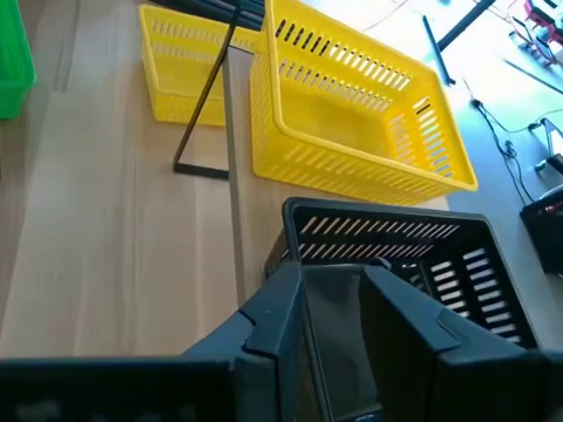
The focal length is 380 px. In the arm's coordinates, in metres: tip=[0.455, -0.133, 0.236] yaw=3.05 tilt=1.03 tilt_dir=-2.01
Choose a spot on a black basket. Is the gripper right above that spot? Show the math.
Black basket: pixel (407, 253)
Spot straight below the gripper: (147, 387)
Error right in the picture ≈ 0.121 m
Error up in the picture ≈ 0.072 m
Picture right, in the arm's axes = (cos(yaw), sin(yaw)) = (cos(3.05), sin(3.05)) = (-0.996, 0.091)
Picture up, in the arm's axes = (-sin(yaw), cos(yaw)) = (-0.091, -0.996)
Move = error right × picture right + error up × picture up = 0.121 × (-0.996, 0.091) + 0.072 × (-0.091, -0.996) = (-0.127, -0.061) m
Goal = tip + move = (0.455, -0.133) + (-0.127, -0.061) = (0.328, -0.194) m
Distance to move = √((-0.127)² + (-0.061)²) = 0.141 m
Lined up (within 0.02 m)? 0.141 ≥ 0.02, so no
